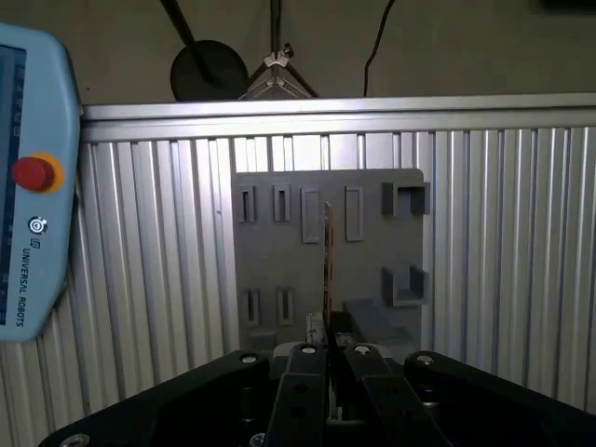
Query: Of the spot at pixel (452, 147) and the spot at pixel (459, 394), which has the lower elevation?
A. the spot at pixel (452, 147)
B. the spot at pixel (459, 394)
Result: A
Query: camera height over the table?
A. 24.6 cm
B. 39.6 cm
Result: B
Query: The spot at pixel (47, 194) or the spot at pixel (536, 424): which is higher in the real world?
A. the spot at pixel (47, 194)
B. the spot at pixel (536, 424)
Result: B
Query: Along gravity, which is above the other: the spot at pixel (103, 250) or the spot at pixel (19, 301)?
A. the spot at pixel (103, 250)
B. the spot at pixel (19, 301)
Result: B
